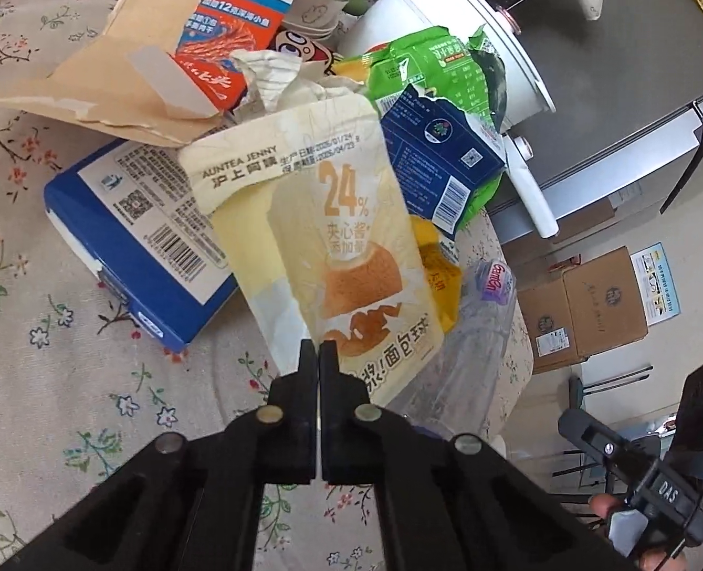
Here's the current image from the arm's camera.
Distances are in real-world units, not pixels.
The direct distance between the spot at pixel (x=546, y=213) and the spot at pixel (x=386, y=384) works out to 430 mm.
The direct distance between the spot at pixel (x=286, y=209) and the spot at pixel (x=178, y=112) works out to 70 mm.
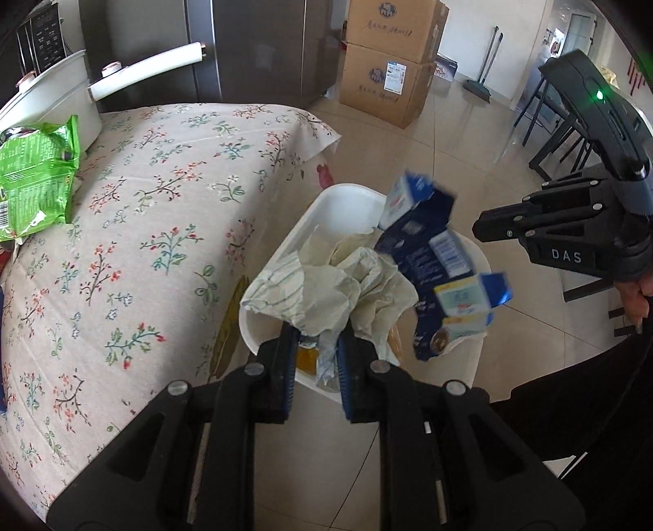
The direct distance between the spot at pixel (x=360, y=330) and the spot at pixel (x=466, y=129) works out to 1403 mm.
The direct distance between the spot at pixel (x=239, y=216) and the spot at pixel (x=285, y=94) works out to 657 mm.
